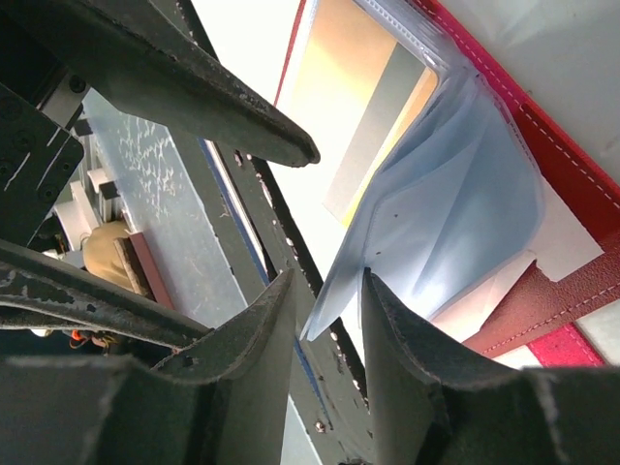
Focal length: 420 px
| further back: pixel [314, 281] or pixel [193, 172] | pixel [193, 172] |
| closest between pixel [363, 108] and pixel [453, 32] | pixel [453, 32] |
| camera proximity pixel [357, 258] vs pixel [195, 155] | pixel [357, 258] |
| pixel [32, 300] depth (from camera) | 0.085 m |
